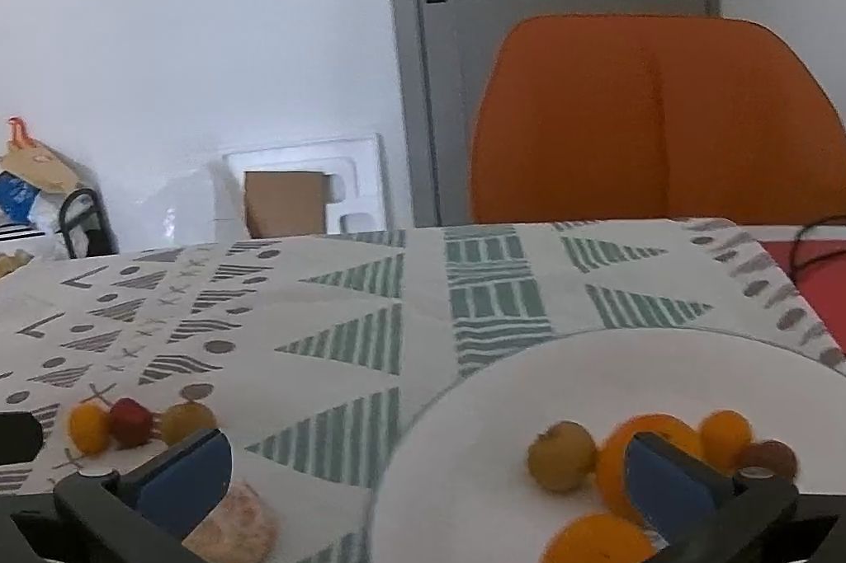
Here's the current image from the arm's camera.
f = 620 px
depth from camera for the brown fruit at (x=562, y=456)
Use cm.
About 22.0 centimeters.
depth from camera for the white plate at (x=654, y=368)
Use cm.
About 25.4 centimeters.
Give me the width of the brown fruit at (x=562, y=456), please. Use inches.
About 1.1 inches.
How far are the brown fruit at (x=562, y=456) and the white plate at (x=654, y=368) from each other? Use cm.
About 6.5 centimeters.
